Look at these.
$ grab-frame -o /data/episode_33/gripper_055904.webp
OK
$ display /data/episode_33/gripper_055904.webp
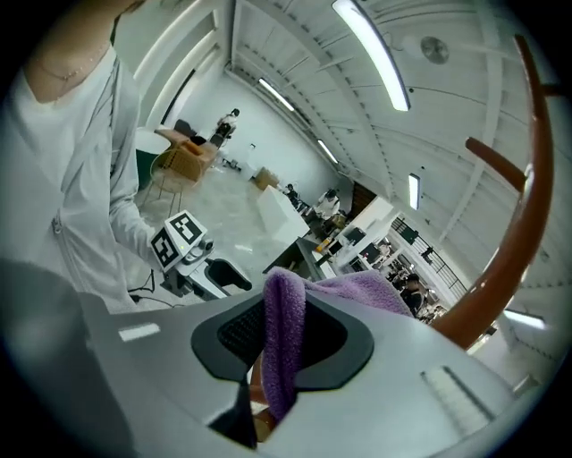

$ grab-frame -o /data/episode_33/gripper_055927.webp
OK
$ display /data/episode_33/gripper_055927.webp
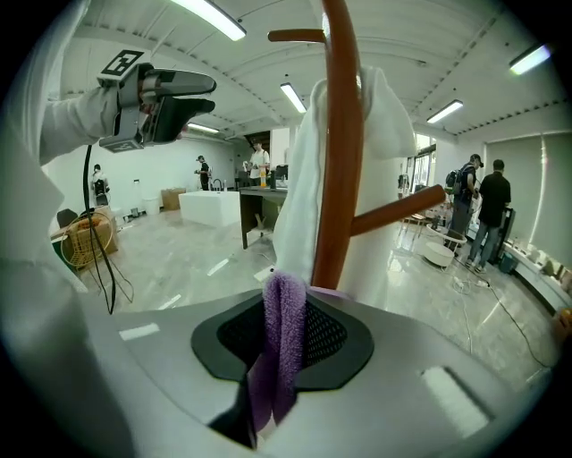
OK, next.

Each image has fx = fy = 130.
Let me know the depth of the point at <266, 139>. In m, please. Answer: 4.32 m
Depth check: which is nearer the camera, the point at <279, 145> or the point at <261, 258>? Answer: the point at <261, 258>
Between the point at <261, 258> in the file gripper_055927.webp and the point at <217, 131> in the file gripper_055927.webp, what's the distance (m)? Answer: 4.48 m
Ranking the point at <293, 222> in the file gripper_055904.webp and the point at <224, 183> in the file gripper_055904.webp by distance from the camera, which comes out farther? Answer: the point at <224, 183> in the file gripper_055904.webp
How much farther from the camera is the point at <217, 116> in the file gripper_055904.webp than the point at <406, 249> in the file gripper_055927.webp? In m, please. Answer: 1.61 m
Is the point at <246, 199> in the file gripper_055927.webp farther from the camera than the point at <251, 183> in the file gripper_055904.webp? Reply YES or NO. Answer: NO
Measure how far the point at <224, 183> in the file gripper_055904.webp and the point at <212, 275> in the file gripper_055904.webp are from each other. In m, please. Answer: 3.31 m
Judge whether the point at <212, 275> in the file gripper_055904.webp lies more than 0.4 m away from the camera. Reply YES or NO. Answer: NO
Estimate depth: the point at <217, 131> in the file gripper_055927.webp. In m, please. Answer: 3.58 m
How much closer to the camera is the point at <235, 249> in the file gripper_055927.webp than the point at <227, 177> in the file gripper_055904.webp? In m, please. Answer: 1.85 m
